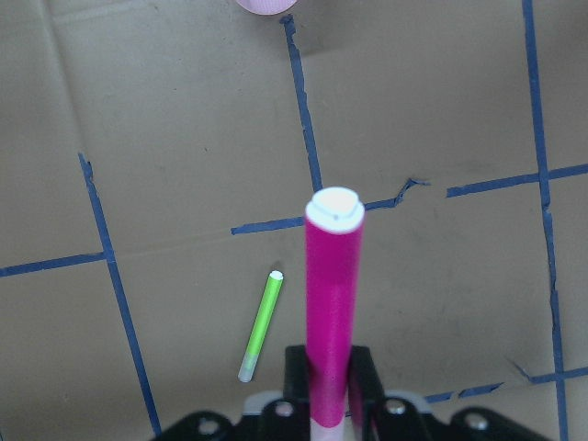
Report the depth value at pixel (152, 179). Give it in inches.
17.9 inches.
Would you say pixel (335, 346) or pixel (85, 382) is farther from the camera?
Pixel (85, 382).
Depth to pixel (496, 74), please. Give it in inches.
17.2 inches.
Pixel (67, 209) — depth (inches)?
18.1 inches.
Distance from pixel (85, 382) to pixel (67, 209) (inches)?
8.1 inches.
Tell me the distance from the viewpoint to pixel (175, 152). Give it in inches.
17.7 inches.
